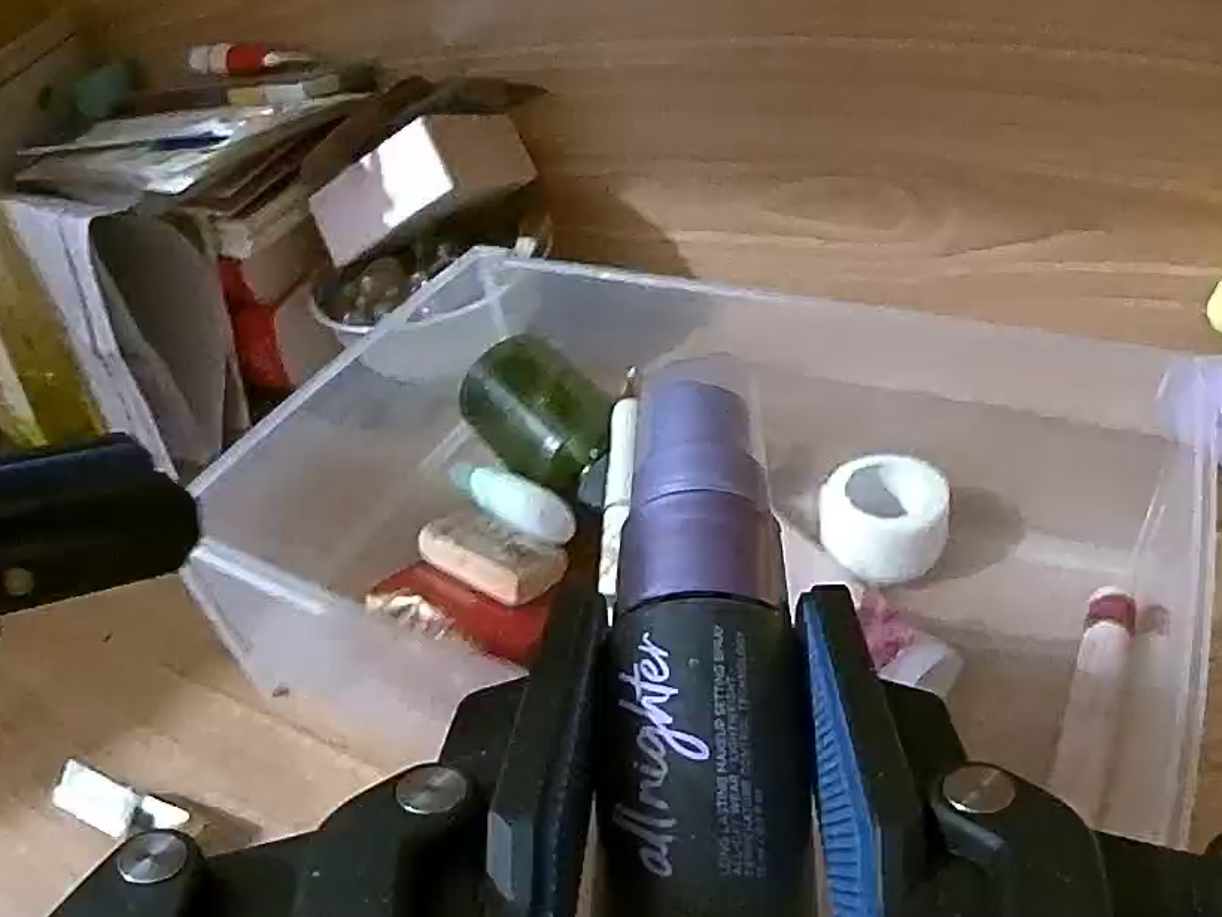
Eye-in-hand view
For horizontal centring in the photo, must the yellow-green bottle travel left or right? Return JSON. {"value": "right"}
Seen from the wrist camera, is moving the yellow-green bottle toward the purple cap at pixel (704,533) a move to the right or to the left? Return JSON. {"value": "right"}
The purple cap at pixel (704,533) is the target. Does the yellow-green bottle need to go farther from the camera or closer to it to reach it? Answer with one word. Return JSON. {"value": "closer"}
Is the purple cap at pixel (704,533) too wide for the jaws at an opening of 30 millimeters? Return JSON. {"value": false}
